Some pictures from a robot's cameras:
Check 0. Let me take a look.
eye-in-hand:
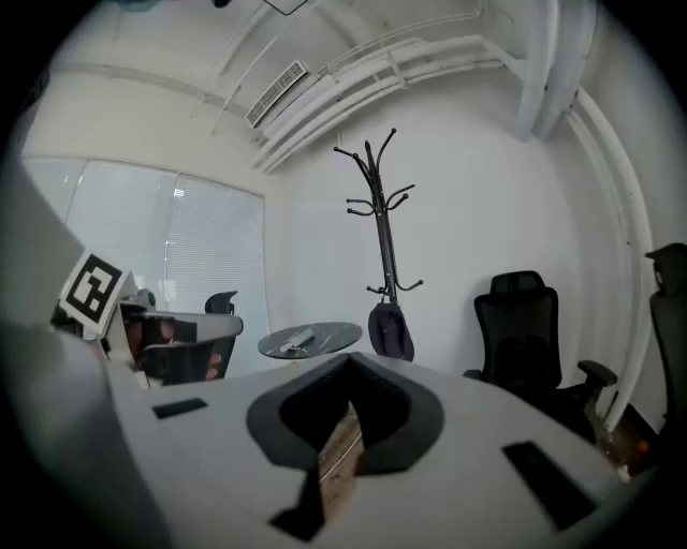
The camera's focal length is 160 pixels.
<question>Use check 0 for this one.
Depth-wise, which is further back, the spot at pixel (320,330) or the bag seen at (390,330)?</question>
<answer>The spot at pixel (320,330)</answer>
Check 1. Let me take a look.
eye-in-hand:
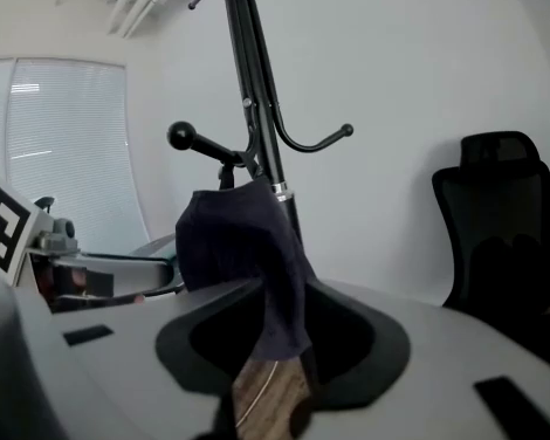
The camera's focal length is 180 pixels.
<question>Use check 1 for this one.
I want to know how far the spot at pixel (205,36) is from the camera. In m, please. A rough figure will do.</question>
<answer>Around 0.8 m</answer>
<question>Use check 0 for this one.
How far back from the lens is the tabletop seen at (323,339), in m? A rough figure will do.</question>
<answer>Around 1.1 m</answer>
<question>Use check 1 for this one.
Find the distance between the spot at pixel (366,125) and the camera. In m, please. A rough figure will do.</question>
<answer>Around 0.6 m</answer>
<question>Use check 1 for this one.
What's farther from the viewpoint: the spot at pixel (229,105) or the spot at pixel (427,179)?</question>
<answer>The spot at pixel (229,105)</answer>
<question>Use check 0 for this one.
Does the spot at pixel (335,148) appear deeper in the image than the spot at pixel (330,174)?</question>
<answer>No</answer>
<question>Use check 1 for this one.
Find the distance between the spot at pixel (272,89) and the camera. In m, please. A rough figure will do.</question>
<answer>Around 0.2 m</answer>
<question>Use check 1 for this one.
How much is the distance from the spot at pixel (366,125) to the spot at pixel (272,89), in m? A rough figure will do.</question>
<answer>Around 0.6 m</answer>
